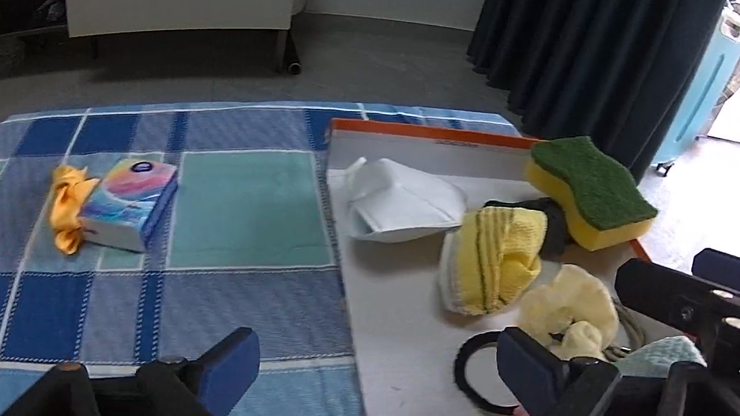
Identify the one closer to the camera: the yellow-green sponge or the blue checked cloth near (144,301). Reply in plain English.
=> Of the yellow-green sponge and the blue checked cloth near (144,301), the lower depth value goes to the blue checked cloth.
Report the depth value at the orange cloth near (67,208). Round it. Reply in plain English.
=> The orange cloth near (67,208) lies at roughly 27 centimetres from the camera.
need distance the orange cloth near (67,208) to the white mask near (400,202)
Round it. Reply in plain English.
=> A string stretched from the orange cloth near (67,208) to the white mask would measure 23 centimetres.
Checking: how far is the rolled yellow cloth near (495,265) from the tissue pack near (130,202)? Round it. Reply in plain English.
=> The segment joining the rolled yellow cloth near (495,265) and the tissue pack has a length of 24 centimetres.
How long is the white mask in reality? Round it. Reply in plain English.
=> The length of the white mask is about 8 centimetres.
